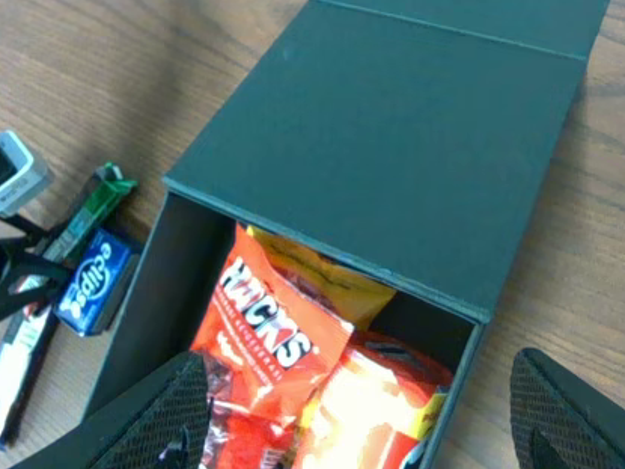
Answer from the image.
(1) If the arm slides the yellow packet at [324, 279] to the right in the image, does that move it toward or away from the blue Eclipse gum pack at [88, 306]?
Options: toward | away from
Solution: away from
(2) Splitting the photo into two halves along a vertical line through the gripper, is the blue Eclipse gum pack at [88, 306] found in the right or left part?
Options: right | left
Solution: left
